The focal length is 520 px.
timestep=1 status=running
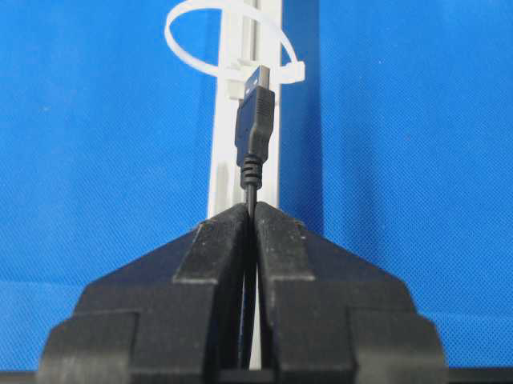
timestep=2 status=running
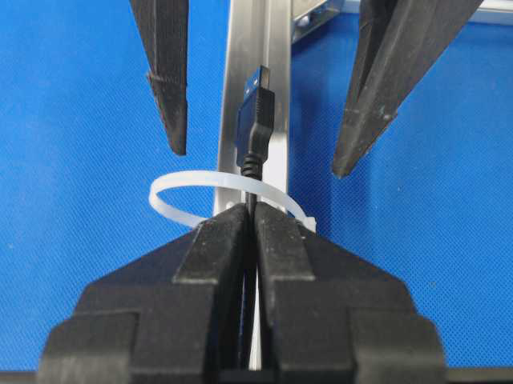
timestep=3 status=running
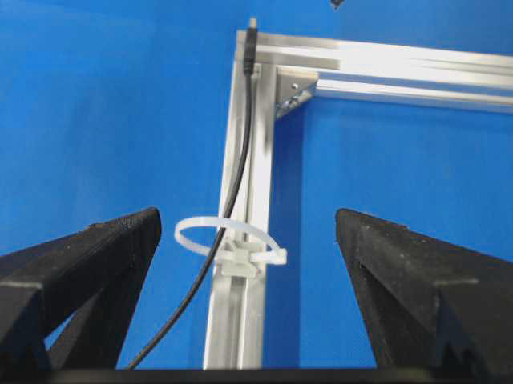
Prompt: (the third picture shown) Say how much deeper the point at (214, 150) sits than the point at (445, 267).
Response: about 254 millimetres

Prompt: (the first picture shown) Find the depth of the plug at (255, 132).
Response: about 161 millimetres

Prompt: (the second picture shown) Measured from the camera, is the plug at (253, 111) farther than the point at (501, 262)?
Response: no

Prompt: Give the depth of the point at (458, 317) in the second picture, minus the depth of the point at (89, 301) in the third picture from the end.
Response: 145 millimetres

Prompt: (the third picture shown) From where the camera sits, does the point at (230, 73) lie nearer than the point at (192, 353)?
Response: no

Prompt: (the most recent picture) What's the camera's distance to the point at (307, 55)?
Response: about 351 millimetres

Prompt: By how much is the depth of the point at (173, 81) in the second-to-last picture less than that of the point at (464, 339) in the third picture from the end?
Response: 89 millimetres

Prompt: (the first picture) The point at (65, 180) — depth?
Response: about 244 millimetres

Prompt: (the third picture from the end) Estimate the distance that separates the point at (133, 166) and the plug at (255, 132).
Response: about 104 millimetres

